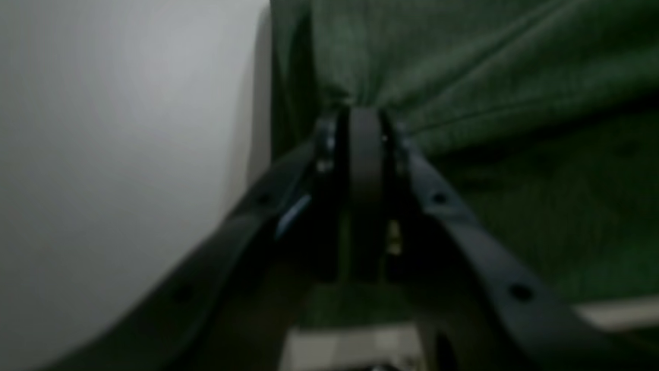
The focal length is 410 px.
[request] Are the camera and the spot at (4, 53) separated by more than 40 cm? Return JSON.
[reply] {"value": false}
